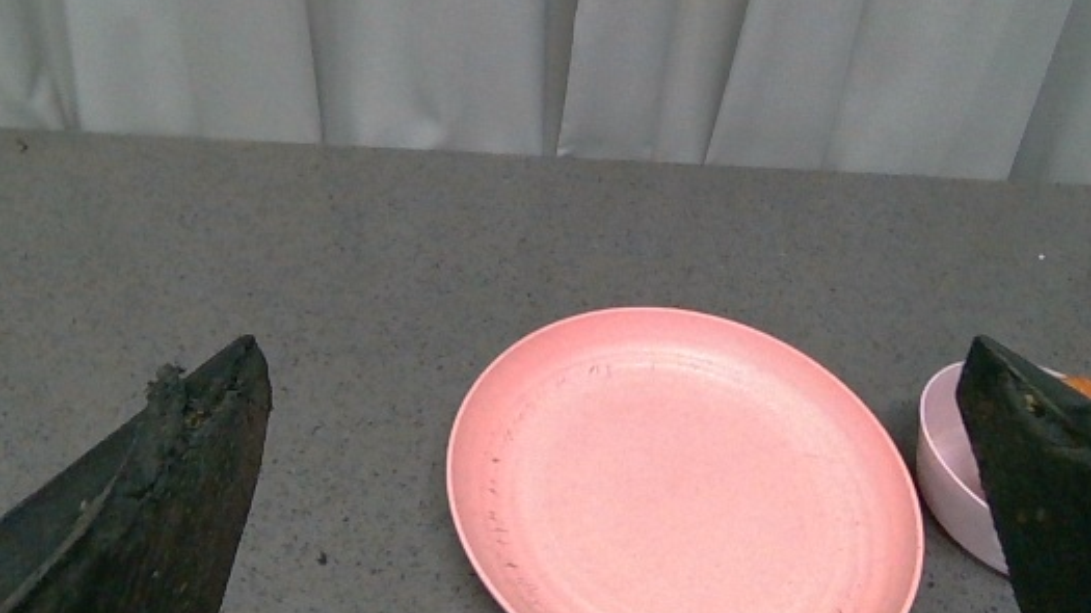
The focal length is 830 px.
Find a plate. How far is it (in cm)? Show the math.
Pixel: (684, 505)
Edge pixels: (451, 502), (917, 502)
Size in the image = 917 − 451 = 466 px
Actual size ≈ 22.2 cm
Depth = focal length × actual size ÷ size in the image = 830 × 22.2 ÷ 466 = 39.5 cm
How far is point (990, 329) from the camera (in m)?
0.548
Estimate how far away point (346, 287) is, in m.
0.552
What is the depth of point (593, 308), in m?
0.542
